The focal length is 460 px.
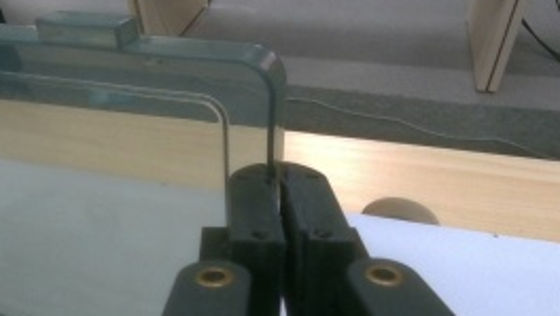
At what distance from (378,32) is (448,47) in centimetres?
27.6

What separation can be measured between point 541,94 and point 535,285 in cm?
153.3

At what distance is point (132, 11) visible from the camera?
5.300 feet

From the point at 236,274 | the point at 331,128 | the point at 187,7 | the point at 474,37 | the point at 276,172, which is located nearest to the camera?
the point at 236,274

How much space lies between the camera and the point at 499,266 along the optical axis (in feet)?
0.84

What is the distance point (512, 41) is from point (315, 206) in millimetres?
1601

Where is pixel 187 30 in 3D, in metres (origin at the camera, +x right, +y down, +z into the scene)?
(-0.402, -0.550, 1.982)

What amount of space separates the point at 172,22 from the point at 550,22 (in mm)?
1489

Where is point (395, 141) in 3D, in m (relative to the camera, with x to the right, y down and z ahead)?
(0.339, -0.049, 1.417)

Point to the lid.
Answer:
(28, 181)

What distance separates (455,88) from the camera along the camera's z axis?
1.62 metres

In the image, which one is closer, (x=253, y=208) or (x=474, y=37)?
(x=253, y=208)

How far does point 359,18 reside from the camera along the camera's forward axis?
204.8 centimetres

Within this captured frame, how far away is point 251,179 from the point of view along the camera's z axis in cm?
10.6

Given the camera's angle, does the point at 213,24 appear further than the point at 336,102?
Yes

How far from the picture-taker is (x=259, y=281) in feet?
0.26

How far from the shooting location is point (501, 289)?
0.25m

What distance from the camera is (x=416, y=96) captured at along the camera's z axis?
1586mm
